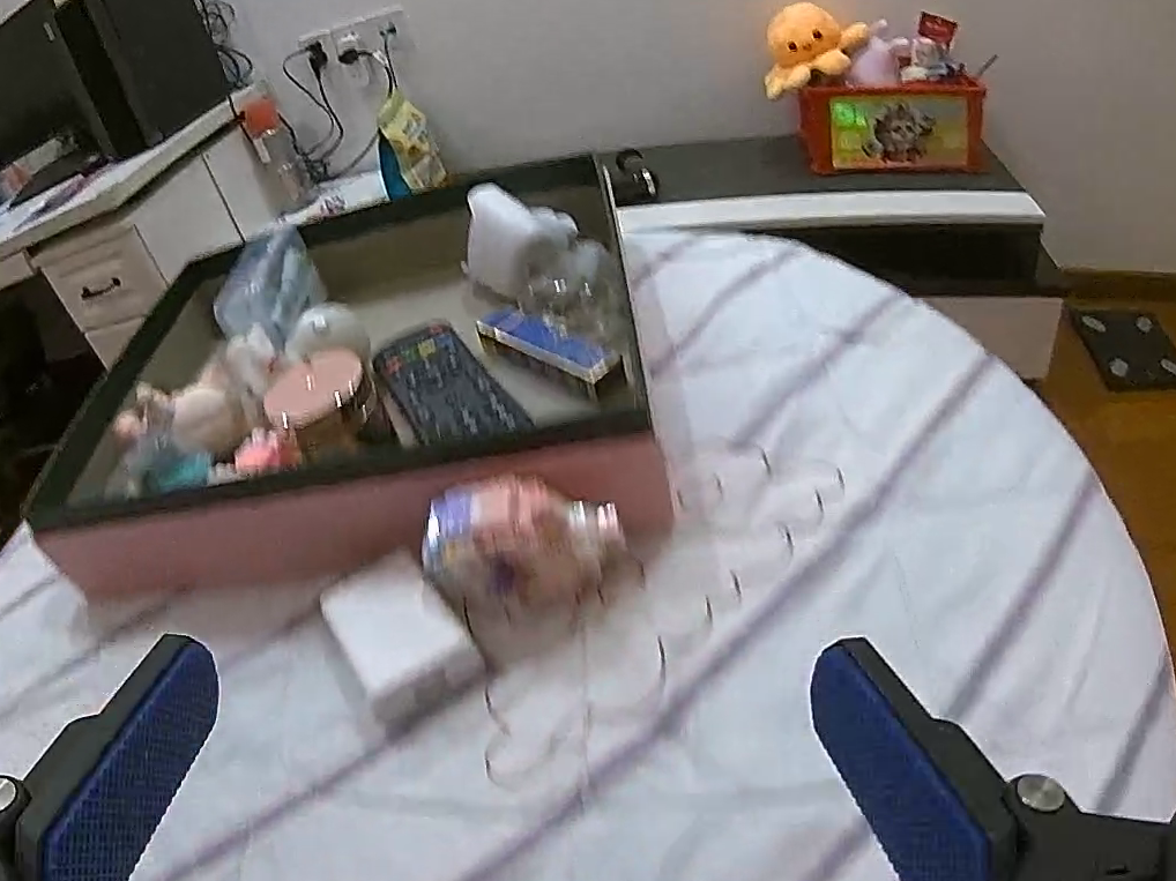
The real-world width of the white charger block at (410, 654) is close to 3.7 cm.
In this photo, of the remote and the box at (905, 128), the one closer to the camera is the remote.
